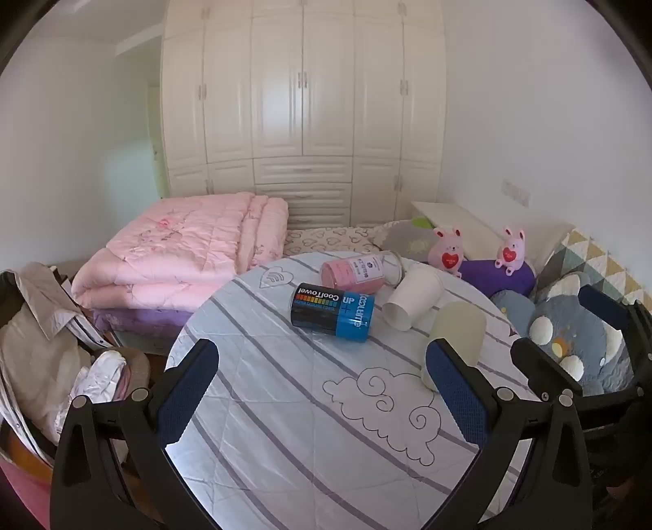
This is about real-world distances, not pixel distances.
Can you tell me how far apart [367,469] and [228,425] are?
0.501 ft

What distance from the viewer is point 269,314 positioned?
381mm

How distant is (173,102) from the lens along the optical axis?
1439mm

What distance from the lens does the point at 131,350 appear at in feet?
1.974

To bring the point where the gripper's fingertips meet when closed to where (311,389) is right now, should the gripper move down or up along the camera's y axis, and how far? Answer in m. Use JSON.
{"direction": "down", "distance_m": 0.108}

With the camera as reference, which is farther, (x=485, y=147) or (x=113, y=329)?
(x=485, y=147)

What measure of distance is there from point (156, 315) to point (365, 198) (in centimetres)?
172.3

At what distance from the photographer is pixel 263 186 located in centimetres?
189.8

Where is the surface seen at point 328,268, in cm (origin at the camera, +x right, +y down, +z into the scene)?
(1.3, 0.0, 38.7)

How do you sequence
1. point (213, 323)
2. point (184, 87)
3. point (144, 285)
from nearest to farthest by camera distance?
point (213, 323) < point (144, 285) < point (184, 87)

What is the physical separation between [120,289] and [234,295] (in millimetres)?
755

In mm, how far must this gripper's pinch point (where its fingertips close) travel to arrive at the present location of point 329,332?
203

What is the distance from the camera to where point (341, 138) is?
1735 millimetres

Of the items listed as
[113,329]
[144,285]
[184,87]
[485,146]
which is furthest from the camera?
[184,87]

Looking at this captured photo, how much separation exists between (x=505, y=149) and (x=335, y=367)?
153.4cm

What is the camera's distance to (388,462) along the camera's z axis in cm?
19.1

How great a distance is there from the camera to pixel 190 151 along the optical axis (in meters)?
1.686

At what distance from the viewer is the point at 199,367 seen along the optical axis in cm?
8.7

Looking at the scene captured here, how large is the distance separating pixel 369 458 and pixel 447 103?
227.3cm

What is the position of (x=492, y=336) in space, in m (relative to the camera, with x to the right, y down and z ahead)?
(0.277, 0.109, 0.325)

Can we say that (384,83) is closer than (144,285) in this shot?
No

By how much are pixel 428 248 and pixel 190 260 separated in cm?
103.6

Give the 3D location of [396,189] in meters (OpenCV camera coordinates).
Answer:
(0.636, -0.657, 1.957)

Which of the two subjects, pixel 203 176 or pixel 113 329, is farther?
pixel 203 176

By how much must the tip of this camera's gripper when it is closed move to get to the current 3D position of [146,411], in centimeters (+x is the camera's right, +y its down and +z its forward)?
(-5.4, 1.0, -7.5)

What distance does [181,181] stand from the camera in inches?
71.05

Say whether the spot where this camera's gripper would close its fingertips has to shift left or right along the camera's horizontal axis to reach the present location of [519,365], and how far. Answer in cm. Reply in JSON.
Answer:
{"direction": "right", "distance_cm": 10.9}
